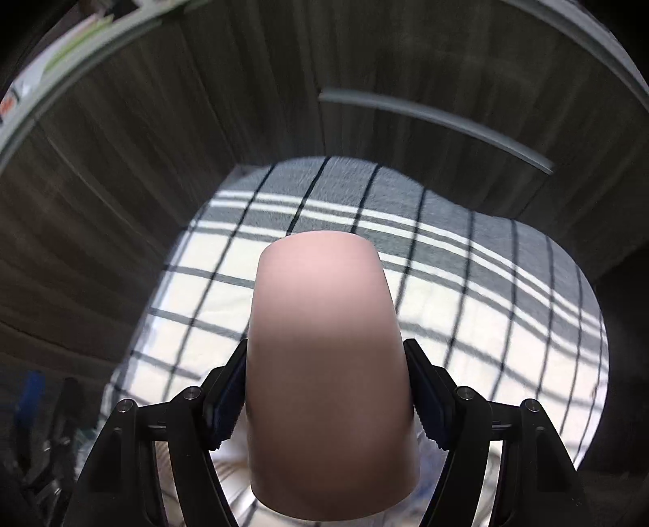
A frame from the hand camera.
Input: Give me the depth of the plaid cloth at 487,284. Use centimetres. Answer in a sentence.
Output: From the viewpoint of this photo, the plaid cloth at 487,284 is 21.8 centimetres away.
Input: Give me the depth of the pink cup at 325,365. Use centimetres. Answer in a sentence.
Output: From the viewpoint of this photo, the pink cup at 325,365 is 7.3 centimetres away.
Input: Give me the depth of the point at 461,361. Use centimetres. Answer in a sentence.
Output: From the viewpoint of this photo, the point at 461,361 is 19.4 centimetres away.
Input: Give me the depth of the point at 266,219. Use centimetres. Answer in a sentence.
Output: From the viewpoint of this photo, the point at 266,219 is 26.7 centimetres away.
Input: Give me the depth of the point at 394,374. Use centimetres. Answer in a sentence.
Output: From the viewpoint of this photo, the point at 394,374 is 7.9 centimetres away.
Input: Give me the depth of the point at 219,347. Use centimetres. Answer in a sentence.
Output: From the viewpoint of this photo, the point at 219,347 is 21.5 centimetres away.
